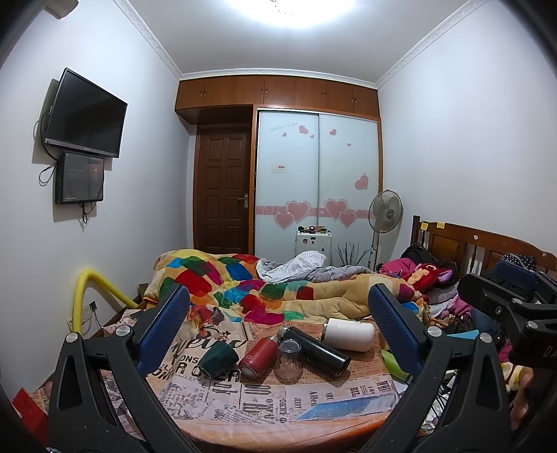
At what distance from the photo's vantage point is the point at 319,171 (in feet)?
7.698

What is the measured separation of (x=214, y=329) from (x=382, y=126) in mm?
2710

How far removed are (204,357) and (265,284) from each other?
27.34 inches

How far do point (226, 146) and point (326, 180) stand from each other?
151.9 cm

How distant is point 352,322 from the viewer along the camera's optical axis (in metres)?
0.511

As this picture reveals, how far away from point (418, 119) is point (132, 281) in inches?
117.15

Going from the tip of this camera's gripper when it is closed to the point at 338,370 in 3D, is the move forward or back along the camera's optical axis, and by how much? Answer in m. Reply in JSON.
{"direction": "forward", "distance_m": 0.255}

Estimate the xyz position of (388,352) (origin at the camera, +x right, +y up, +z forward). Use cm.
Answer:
(30.9, -35.9, 46.6)

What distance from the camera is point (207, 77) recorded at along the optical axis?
209.4 cm

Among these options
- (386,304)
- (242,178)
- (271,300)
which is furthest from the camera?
(242,178)

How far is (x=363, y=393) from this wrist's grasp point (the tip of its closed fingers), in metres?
0.446

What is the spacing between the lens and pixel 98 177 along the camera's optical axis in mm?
996

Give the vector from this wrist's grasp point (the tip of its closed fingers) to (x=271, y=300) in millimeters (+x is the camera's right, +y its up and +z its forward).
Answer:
(-34, -330, 851)

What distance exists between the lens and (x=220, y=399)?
0.333 metres

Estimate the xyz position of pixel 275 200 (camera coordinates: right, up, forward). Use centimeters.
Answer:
(-3.4, 26.5, 238.7)

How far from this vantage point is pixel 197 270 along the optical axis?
100.4 centimetres

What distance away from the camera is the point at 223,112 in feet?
7.825

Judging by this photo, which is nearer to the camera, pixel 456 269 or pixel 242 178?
pixel 456 269

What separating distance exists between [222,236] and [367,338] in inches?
108.80

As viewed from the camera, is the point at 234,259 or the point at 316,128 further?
the point at 316,128

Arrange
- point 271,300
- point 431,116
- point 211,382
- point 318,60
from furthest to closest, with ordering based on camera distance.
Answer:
point 318,60
point 431,116
point 271,300
point 211,382

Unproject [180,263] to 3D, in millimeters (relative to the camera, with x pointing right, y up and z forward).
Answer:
(-508, -203, 1011)

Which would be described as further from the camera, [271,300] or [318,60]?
[318,60]

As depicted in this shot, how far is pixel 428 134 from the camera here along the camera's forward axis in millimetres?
1386

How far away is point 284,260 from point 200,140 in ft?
6.860

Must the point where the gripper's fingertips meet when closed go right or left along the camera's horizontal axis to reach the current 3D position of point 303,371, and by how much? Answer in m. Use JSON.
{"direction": "right", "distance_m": 0.061}

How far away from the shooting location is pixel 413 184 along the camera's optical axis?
1.715 m
